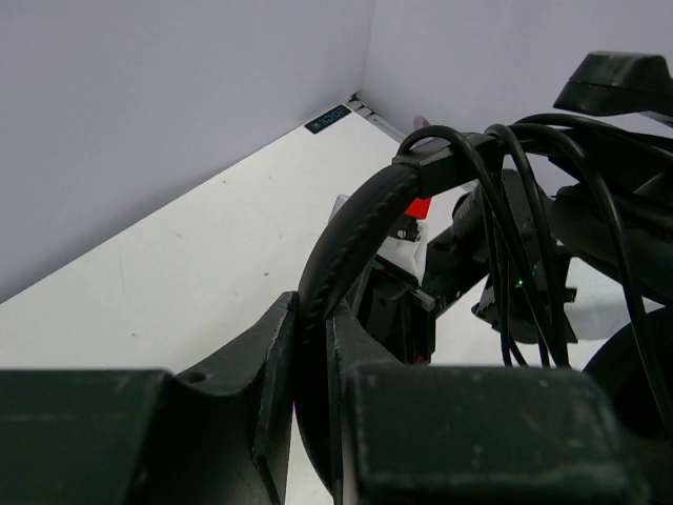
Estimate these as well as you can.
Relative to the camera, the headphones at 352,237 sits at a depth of 11.3 centimeters.
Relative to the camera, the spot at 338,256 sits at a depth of 11.4 centimeters.
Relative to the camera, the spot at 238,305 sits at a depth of 61.5 centimeters.
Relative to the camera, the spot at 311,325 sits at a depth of 11.5 centimeters.
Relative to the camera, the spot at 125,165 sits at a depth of 60.2 centimeters.
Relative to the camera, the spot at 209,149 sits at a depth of 70.4 centimeters.
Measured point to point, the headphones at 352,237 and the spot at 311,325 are 2.7 centimeters apart.
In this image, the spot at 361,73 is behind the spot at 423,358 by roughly 52.9 centimeters.
